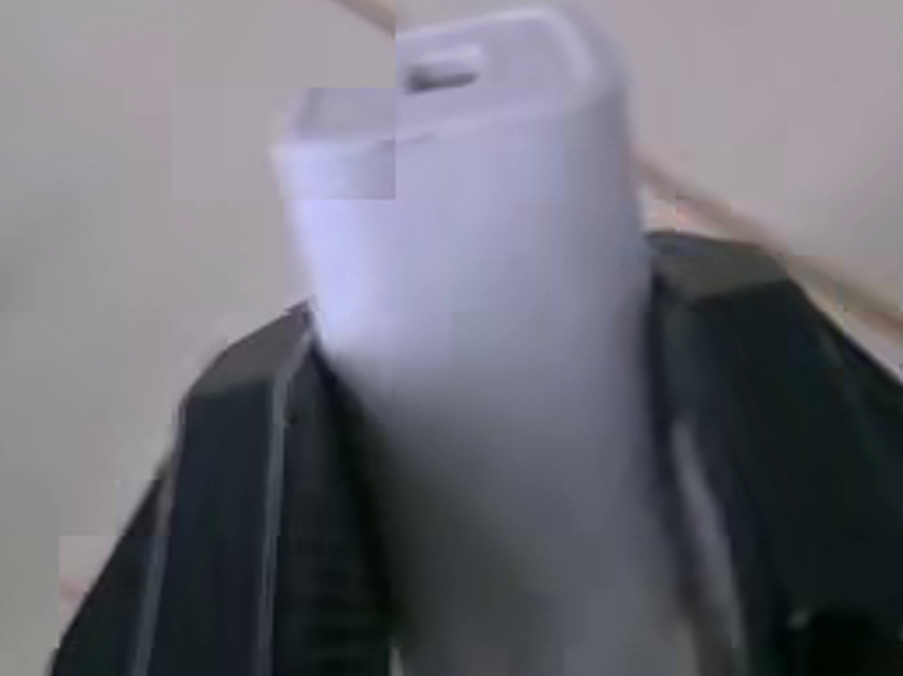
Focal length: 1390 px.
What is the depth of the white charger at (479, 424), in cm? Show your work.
Real span ≈ 1.8 cm
Edges: (366, 446), (651, 392)
Apparent span = √((651 − 366)² + (446 − 392)²) = 290 px
Depth = focal length × real span ÷ apparent span = 1390 × 1.8 ÷ 290 = 8.6 cm
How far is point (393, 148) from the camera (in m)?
0.08
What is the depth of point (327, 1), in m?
0.35
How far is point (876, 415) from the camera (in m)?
0.07
